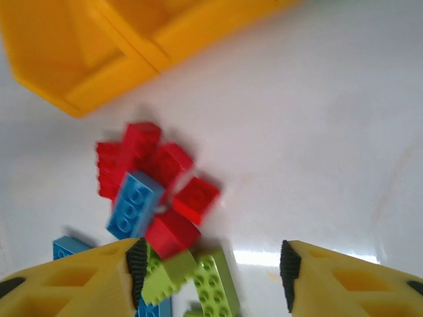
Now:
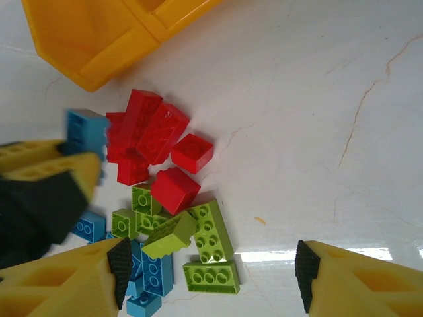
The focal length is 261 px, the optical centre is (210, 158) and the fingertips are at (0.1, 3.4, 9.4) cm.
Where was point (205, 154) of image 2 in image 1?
[211, 202]
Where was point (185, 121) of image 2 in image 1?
[189, 162]
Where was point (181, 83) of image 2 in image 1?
[185, 118]
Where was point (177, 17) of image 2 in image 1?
[182, 47]
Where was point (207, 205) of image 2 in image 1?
[212, 257]
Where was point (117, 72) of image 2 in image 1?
[109, 98]
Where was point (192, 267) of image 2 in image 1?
[192, 315]
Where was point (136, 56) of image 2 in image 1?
[132, 84]
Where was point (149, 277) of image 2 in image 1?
out of view
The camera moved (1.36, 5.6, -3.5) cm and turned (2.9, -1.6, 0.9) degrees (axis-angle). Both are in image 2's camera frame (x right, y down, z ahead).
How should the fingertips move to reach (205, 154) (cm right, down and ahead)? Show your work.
Match in image 1: (211, 202)
Lens distortion: small
Corrected for the turn = (211, 202) rotated by (-2.9, 1.6, -0.9) degrees = (219, 216)
Disparity in y = 216 - 154 = 62 px
Pixels from centre = 216 - 158 = 58 px
Depth = (focal length * move down - pixels from centre * move ahead) / disparity = (261 * 5.6 - 58 * (-3.5)) / 62 = (1461.6 - (-203)) / 62 = 1664.6 / 62 = 26.8 cm
Right of the camera = (x - centre x) * depth / focal length = (205 - 210) * 26.8 / 261 = -0.5 cm
Down from the camera = (y - centre y) * depth / focal length = (154 - 158) * 26.8 / 261 = -0.4 cm
Offset = (right, down, depth) - fingertips = (-0.5, -0.4, 26.8) - (0.1, 3.4, 9.4) = (-0.6, -3.8, 17.4) cm
Between the fingers? no
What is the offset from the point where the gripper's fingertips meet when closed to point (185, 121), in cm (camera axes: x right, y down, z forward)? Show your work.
Match in image 1: (189, 162)
Lens distortion: small
Corrected for the turn = (189, 162) rotated by (-2.9, 1.6, -0.9) degrees = (196, 175)
Disparity in y = 175 - 121 = 54 px
Pixels from centre = 175 - 158 = 17 px
Depth = (focal length * move down - pixels from centre * move ahead) / disparity = (261 * 5.6 - 17 * (-3.5)) / 54 = (1461.6 - (-59.5)) / 54 = 1521.1 / 54 = 28.2 cm
Right of the camera = (x - centre x) * depth / focal length = (185 - 210) * 28.2 / 261 = -2.7 cm
Down from the camera = (y - centre y) * depth / focal length = (121 - 158) * 28.2 / 261 = -4.0 cm
Offset = (right, down, depth) - fingertips = (-2.7, -4.0, 28.2) - (0.1, 3.4, 9.4) = (-2.8, -7.4, 18.8) cm
Between the fingers? no
